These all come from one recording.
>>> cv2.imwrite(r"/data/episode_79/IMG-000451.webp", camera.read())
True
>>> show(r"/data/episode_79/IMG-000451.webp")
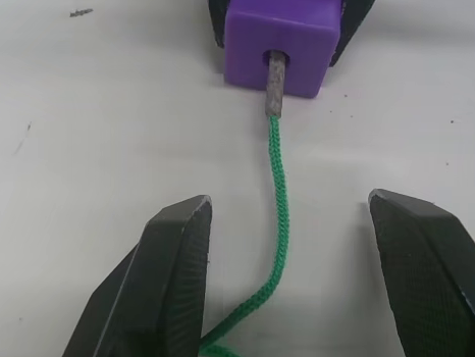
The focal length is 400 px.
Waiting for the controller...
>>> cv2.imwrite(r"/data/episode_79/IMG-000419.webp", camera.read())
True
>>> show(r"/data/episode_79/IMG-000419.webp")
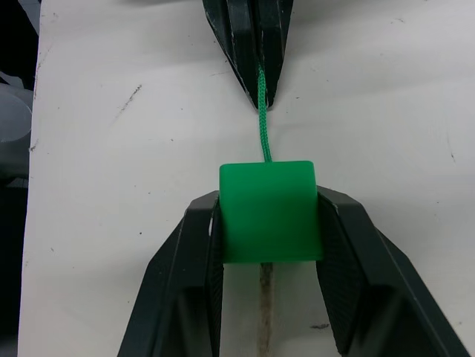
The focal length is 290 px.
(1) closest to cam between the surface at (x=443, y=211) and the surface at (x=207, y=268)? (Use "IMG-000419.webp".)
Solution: the surface at (x=207, y=268)
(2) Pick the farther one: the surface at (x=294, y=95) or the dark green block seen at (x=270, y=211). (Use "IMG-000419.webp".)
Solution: the surface at (x=294, y=95)
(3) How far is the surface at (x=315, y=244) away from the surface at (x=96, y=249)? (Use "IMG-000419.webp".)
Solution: roughly 7.8 centimetres
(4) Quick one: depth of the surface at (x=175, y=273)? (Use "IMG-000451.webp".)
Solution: roughly 6.6 centimetres
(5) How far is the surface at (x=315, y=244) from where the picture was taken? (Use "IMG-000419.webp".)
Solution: roughly 7.8 centimetres
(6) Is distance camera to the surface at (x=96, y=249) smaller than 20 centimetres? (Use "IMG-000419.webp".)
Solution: yep
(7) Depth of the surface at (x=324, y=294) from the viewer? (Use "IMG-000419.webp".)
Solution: roughly 8.3 centimetres
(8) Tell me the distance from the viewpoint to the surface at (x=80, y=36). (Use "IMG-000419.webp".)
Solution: roughly 13.5 centimetres
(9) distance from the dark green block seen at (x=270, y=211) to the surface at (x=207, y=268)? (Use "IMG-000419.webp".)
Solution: roughly 2.6 centimetres
